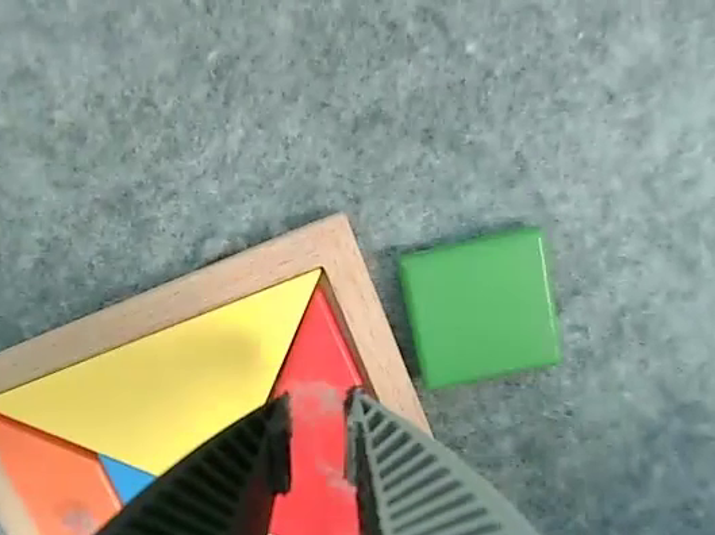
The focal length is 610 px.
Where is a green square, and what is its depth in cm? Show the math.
Pixel: (479, 306)
Opposite edges: (406, 320), (550, 294)
Span in pixels = √((550 - 406)² + (320 - 294)²) = 146 px
Physical span ≈ 3.6 cm
Depth = focal length · physical span / span in pixels = 610 · 3.6 / 146 = 15.0 cm
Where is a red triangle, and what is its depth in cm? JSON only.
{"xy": [322, 473], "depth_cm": 16.1}
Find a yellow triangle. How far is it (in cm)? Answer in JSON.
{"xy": [172, 381], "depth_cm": 15.9}
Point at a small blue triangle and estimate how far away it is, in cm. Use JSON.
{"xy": [126, 476], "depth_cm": 16.6}
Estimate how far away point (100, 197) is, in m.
0.16
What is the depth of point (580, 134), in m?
0.15
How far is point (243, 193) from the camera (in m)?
0.16
